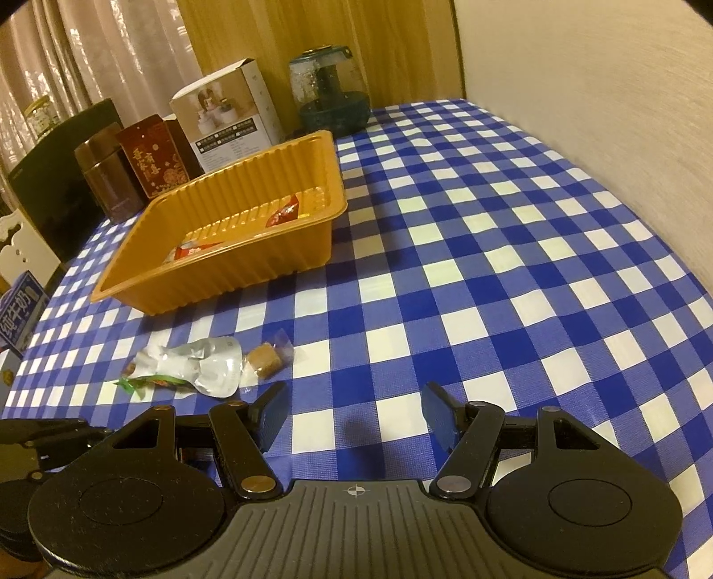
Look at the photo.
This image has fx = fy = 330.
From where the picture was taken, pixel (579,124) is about 12 in away.
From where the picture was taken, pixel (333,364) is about 9 in away.
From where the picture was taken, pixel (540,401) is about 7 in away.
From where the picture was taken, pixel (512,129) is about 17 in away.
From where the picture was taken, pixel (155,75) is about 40 in away.
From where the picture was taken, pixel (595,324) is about 8 in away.
